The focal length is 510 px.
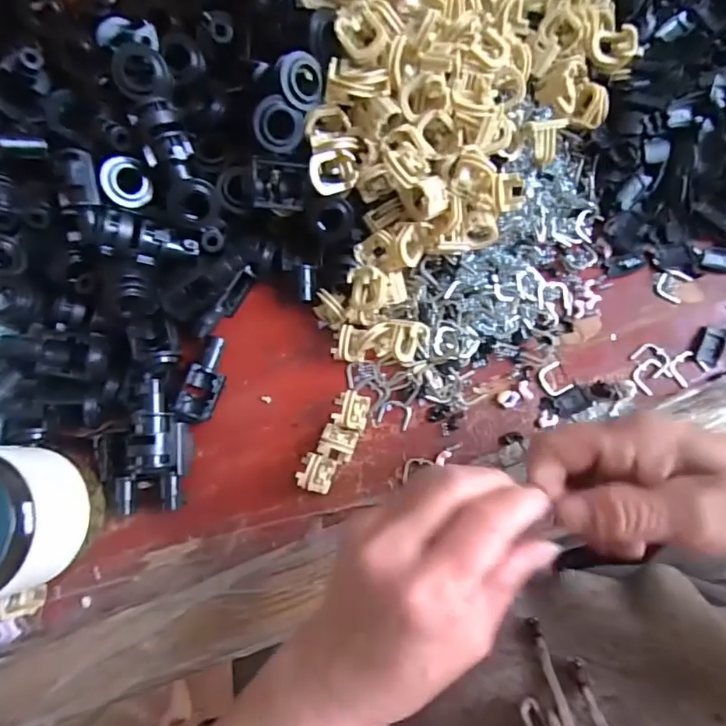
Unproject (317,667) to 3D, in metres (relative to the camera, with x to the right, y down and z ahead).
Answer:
(-0.018, 0.121, 0.202)

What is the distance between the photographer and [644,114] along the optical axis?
0.988 ft

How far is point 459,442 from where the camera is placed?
0.307 m

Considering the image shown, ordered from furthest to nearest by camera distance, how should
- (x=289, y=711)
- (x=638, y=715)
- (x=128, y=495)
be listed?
(x=128, y=495) → (x=638, y=715) → (x=289, y=711)

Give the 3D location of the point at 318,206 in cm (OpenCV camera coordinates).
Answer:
(-2.5, -8.9, 28.7)

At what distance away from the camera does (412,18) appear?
27.5 cm

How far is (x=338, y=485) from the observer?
12.20 inches

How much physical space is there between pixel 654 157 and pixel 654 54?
67 millimetres

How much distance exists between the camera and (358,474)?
311 mm

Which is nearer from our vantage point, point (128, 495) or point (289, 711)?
point (289, 711)

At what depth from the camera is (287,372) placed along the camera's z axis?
0.325 meters

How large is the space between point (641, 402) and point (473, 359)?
10.2 centimetres

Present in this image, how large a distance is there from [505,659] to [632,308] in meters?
0.224

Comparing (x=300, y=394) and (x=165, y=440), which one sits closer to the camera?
(x=165, y=440)

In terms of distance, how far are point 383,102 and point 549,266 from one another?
0.140 m

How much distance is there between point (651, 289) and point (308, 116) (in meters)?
0.229

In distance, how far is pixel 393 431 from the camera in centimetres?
31.3

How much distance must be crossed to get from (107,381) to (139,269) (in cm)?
7.4

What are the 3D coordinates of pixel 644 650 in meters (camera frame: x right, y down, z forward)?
(0.160, 0.163, 0.288)

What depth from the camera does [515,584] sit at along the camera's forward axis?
0.200 m

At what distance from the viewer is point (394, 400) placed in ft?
1.033

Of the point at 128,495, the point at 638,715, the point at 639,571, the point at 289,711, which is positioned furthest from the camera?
the point at 639,571

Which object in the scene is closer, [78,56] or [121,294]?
[121,294]
